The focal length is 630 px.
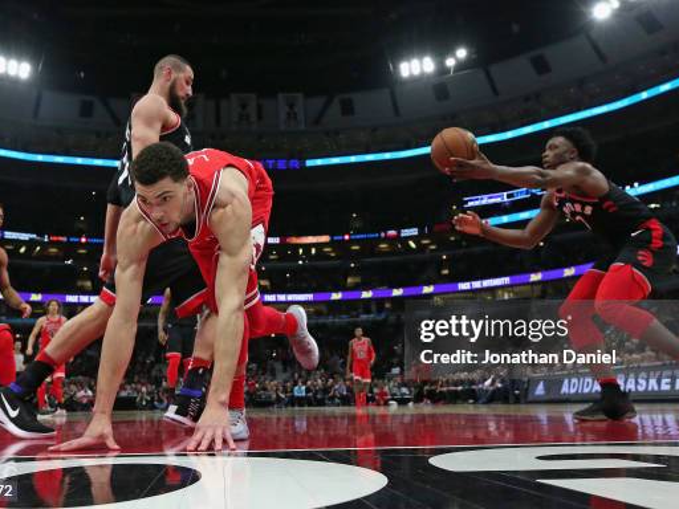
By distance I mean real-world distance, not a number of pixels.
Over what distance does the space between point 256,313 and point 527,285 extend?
1065 inches

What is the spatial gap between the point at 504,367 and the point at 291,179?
592 inches

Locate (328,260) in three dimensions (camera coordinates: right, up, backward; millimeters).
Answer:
(-607, -319, -33526)

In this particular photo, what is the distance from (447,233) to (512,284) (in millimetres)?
4396

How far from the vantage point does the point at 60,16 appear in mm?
25589

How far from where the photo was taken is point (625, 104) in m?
24.7

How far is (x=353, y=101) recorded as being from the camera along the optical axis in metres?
30.6

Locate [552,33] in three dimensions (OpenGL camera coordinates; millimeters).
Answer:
(9075, 9419, -26821)

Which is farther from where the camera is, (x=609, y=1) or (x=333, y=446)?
(x=609, y=1)

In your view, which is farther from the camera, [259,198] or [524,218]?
[524,218]

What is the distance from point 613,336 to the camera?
15.7 metres

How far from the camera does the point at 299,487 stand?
1536mm

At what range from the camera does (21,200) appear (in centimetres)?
3026

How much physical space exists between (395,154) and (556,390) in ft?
58.5

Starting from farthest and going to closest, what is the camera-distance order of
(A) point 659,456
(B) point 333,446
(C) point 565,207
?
1. (C) point 565,207
2. (B) point 333,446
3. (A) point 659,456

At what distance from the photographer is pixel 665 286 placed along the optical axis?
71.9ft

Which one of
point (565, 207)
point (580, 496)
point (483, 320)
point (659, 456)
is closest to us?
point (580, 496)

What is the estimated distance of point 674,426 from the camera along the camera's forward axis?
12.5 feet

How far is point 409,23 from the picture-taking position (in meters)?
27.3

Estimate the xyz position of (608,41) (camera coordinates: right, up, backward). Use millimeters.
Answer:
(10848, 8601, -25438)

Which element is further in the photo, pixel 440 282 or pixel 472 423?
pixel 440 282

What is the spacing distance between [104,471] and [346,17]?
27.5 meters

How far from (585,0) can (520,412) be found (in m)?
22.6
